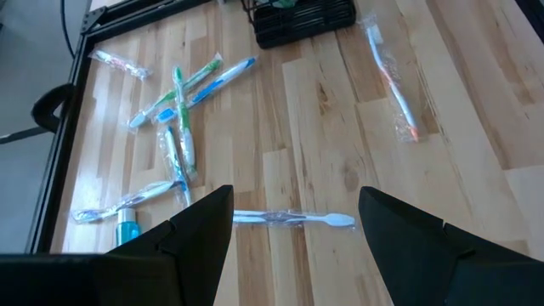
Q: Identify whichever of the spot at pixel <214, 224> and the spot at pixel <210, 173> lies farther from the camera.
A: spot at pixel <210, 173>
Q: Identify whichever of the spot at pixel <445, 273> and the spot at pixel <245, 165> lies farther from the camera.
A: spot at pixel <245, 165>
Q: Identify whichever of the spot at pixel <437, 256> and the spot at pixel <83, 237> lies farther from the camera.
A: spot at pixel <83, 237>
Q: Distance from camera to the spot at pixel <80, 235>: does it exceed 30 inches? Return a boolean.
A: false
